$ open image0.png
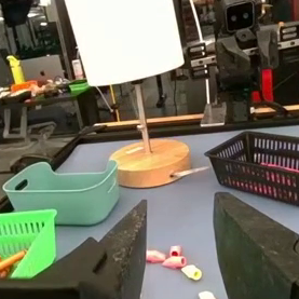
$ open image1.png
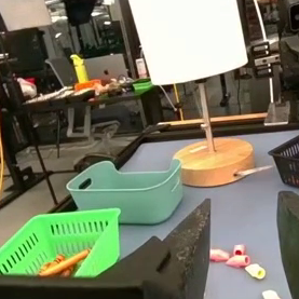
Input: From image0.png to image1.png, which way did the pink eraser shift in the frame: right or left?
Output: Right.
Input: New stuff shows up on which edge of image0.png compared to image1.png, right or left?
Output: Right.
